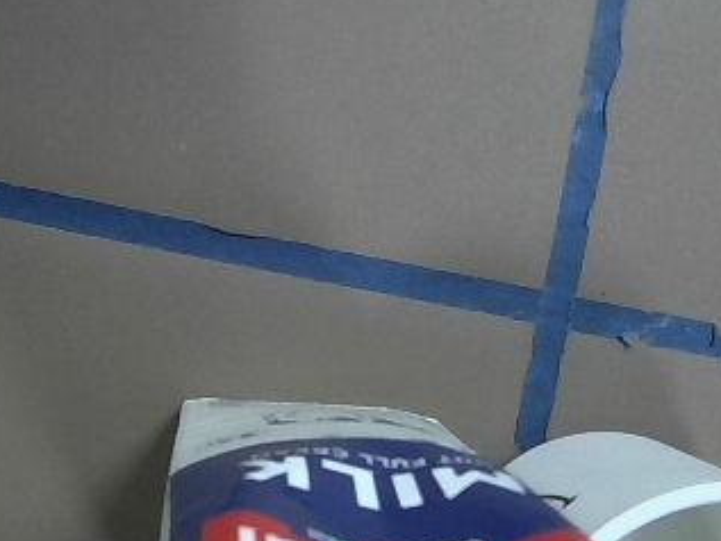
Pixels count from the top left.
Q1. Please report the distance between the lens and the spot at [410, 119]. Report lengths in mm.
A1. 305 mm from the camera.

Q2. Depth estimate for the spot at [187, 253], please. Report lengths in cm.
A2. Roughly 29.7 cm.

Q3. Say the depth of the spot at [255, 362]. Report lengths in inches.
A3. The depth is 11.8 in.

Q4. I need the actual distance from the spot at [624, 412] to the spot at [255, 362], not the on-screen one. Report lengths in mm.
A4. 108 mm or so.

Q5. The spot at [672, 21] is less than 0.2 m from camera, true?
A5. nope

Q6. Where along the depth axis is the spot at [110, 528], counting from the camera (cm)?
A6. Depth: 29.6 cm.

